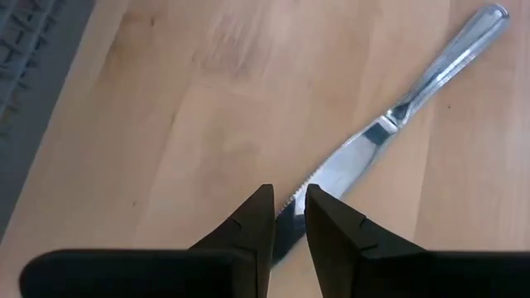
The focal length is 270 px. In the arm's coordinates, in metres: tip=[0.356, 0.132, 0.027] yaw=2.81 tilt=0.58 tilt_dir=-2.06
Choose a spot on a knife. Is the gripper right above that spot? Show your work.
Knife: pixel (341, 170)
Where the gripper would land: (283, 201)
Error right in the picture ≈ 0.031 m
Error up in the picture ≈ 0.016 m
Picture right, in the arm's axes = (cos(yaw), sin(yaw)) = (cos(2.81), sin(2.81)) = (-0.946, 0.326)
Picture up, in the arm's axes = (-sin(yaw), cos(yaw)) = (-0.326, -0.946)
Move = error right · picture right + error up · picture up = 0.031 · (-0.946, 0.326) + 0.016 · (-0.326, -0.946) = (-0.035, -0.005) m
Goal = tip + move = (0.356, 0.132) + (-0.035, -0.005) = (0.321, 0.127) m
Distance to move = √((-0.035)² + (-0.005)²) = 0.035 m
Lined up (within 0.02 m)? 0.035 ≥ 0.02, so no
